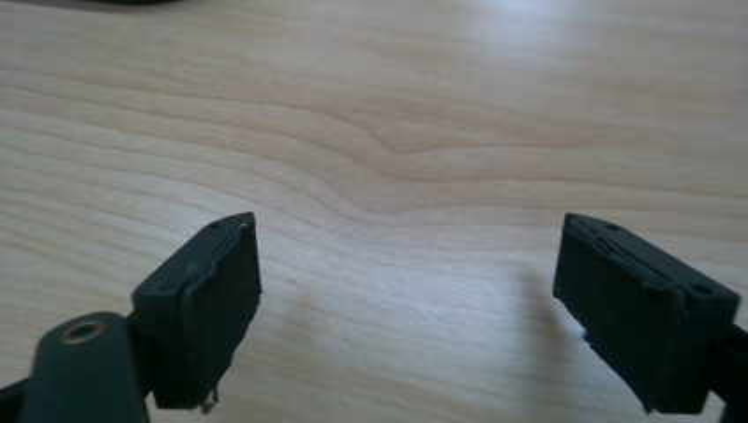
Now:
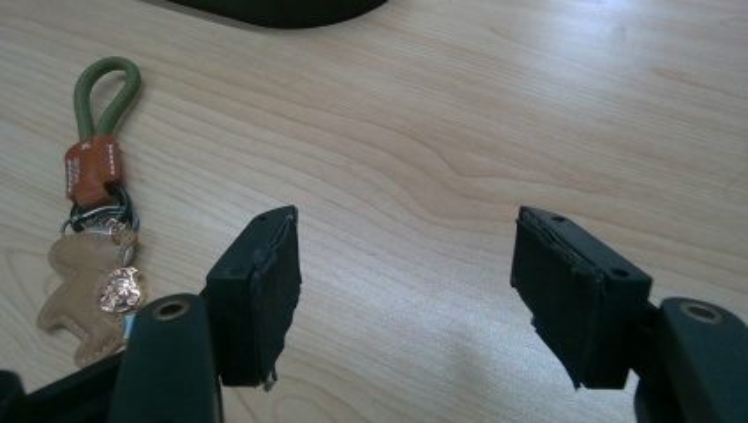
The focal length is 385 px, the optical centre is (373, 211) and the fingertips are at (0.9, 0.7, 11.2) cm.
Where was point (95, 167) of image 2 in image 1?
out of view
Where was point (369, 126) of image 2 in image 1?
[273, 108]
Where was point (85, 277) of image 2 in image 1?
out of view
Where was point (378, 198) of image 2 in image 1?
[292, 202]
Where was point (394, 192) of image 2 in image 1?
[312, 191]
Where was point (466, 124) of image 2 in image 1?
[397, 87]
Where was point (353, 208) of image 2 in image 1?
[261, 220]
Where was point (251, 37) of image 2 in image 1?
[115, 21]
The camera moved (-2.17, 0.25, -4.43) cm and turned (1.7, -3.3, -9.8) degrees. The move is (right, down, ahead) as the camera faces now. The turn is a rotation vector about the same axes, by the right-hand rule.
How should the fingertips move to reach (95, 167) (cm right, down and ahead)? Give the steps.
In image 1: out of view, so can't triangulate
Depth ≈ 18.2 cm
Right of the camera ≈ -13.3 cm
Down from the camera ≈ -2.1 cm
From the fingertips = (right, down, depth) − fingertips = (-13.3, -2.1, 18.2) − (0.9, 0.7, 11.2) = (-14.2, -2.8, 7.0) cm
Between the fingers? no
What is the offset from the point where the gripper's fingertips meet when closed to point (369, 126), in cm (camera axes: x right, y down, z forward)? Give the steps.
In image 1: (273, 108)
Lens distortion: small
Corrected for the turn = (273, 108) rotated by (-1.7, 3.3, 9.8) degrees = (314, 108)
Parallax in x = 314 − 369 = -55 px
Pixels from centre = 314 − 373 = -59 px
Depth = (focal length × move right − pixels from centre × move ahead) / parallax = (385 × (-2.17) − (-59) × (-4.43)) / (-55) = (-835.45 − 261.37) / (-55) = -1096.82 / (-55) = 19.9 cm
Right of the camera = (x − centre x) × depth / focal length = (369 − 373) × 19.9 / 385 = -0.2 cm
Down from the camera = (y − centre y) × depth / focal length = (126 − 211) × 19.9 / 385 = -4.4 cm
From the fingertips = (right, down, depth) − fingertips = (-0.2, -4.4, 19.9) − (0.9, 0.7, 11.2) = (-1.1, -5.1, 8.7) cm
Between the fingers? no
